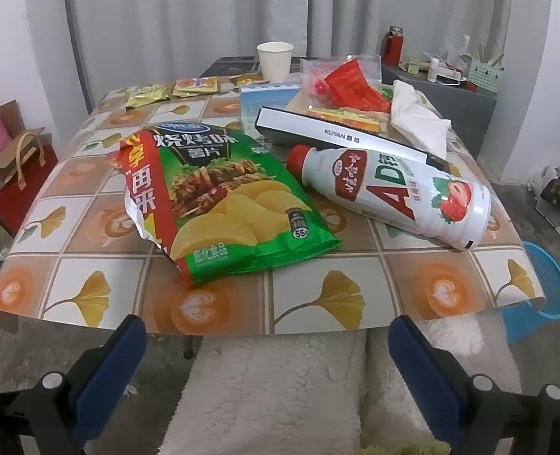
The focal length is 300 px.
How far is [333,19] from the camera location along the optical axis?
1008 mm

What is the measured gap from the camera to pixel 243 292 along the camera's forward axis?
0.697ft

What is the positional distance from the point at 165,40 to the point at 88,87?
45.0 centimetres

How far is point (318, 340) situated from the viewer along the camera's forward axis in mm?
198

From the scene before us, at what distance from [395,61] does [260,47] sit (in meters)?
0.91

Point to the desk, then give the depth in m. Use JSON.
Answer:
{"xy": [311, 294], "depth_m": 0.213}

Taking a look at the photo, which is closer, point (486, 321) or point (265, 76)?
point (486, 321)

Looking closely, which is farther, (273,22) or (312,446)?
(273,22)

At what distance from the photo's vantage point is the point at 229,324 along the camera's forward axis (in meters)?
0.20

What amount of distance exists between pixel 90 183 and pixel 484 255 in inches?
17.84

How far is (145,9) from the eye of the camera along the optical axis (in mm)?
868

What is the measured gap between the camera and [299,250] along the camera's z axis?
230 millimetres

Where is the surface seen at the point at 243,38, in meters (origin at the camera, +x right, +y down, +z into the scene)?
(-0.142, -0.802, 1.071)

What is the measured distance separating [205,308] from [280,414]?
91 mm

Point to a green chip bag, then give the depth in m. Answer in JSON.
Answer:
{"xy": [224, 202], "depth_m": 0.223}

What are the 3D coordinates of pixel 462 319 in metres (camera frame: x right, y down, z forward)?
(0.152, 0.073, 0.203)

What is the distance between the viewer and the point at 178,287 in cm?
21.5

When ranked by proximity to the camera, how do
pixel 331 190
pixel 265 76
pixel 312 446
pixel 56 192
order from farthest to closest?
pixel 265 76 → pixel 56 192 → pixel 331 190 → pixel 312 446

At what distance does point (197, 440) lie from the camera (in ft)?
0.50
